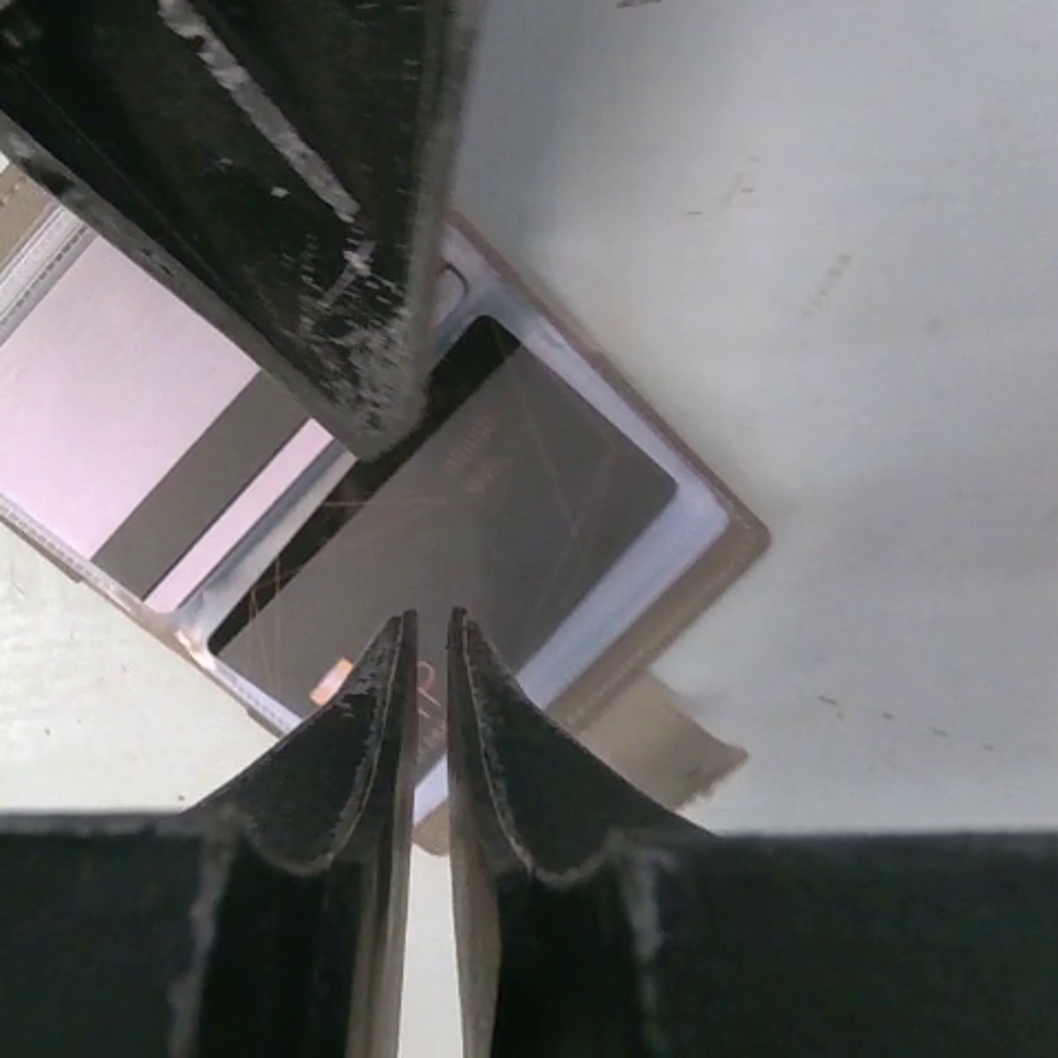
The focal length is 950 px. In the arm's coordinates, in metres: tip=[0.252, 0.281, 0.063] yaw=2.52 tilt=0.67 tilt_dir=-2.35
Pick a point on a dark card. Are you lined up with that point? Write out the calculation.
Dark card: pixel (488, 523)
Spot straight below the gripper: (405, 569)
Gap right in the picture: about 0.016 m
Gap up in the picture: about 0.009 m
Picture right, in the arm's axes = (cos(yaw), sin(yaw)) = (cos(2.52), sin(2.52)) = (-0.813, 0.582)
Picture up, in the arm's axes = (-sin(yaw), cos(yaw)) = (-0.582, -0.813)
Move = gap right * picture right + gap up * picture up = 0.016 * (-0.813, 0.582) + 0.009 * (-0.582, -0.813) = (-0.018, 0.002) m
New position = tip + move = (0.252, 0.281) + (-0.018, 0.002) = (0.234, 0.283) m
Distance to move = sqrt((-0.018)^2 + 0.002^2) = 0.018 m
Lined up (within 0.02 m)? 0.018 < 0.02, so yes
